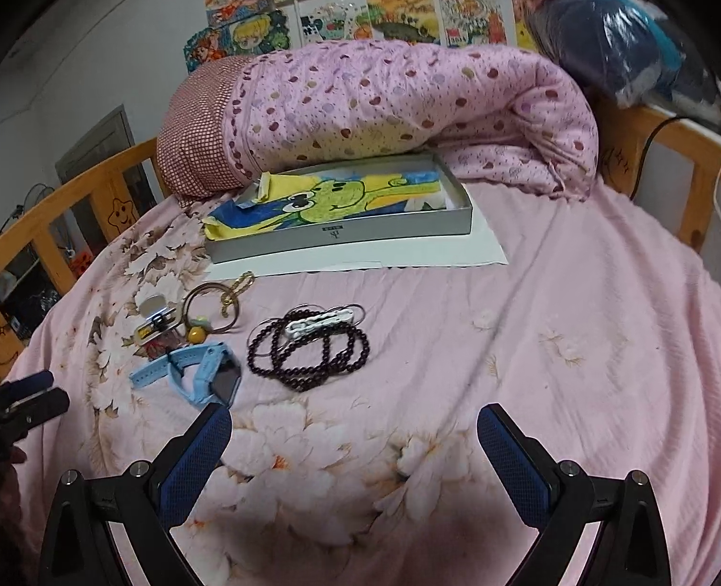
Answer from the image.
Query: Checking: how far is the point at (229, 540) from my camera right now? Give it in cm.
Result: About 11.2 centimetres from the camera.
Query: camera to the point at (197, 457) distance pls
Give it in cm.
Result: About 7.1 centimetres from the camera.
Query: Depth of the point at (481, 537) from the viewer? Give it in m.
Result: Looks like 0.103 metres.
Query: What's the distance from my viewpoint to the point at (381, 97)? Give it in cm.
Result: 39.4 centimetres, roughly.
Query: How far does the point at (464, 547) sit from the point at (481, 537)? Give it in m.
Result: 0.010 metres or so.
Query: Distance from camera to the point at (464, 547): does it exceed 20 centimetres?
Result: No.
